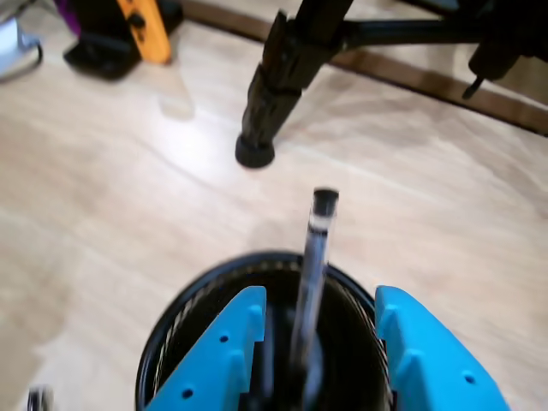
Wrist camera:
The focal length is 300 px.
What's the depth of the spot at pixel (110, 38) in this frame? Around 40.0 cm.
